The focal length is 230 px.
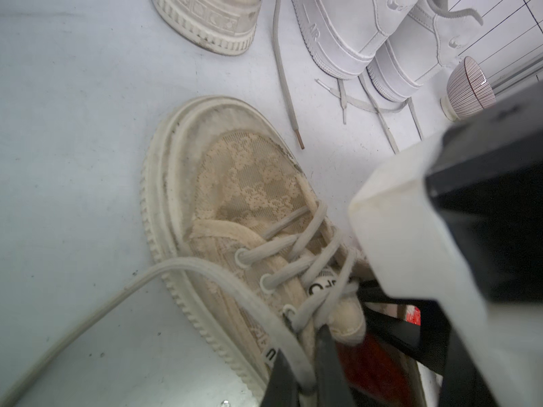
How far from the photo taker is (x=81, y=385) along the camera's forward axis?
4.48 inches

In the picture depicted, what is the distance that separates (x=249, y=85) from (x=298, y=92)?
0.053 metres

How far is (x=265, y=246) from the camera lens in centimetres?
10.5

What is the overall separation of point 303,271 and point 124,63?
6.45 inches

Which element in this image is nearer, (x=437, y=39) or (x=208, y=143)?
(x=208, y=143)

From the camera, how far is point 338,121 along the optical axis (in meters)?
0.242

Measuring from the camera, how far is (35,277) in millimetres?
117

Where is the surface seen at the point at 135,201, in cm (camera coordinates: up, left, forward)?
(0.1, 7.5, 14.0)

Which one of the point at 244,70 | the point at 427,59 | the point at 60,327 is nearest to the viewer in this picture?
the point at 60,327

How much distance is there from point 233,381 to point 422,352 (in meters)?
0.108

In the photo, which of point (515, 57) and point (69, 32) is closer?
point (69, 32)

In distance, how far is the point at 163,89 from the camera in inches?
6.47

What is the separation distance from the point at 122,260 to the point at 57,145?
2.52 inches

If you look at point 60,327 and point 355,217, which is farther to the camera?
point 60,327

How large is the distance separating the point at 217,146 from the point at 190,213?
0.123ft

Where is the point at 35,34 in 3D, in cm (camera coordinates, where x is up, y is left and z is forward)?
(8.5, 12.5, 14.1)

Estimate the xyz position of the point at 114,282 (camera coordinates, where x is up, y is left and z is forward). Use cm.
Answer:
(-3.8, 7.9, 12.7)

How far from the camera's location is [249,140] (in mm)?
138

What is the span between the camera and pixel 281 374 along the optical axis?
6.5 cm

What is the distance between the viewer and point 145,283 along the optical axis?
0.424 ft

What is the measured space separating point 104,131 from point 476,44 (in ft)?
2.591

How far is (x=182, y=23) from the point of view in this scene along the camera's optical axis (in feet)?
0.570

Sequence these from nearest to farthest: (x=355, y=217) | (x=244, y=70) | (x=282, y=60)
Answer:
(x=355, y=217) < (x=244, y=70) < (x=282, y=60)
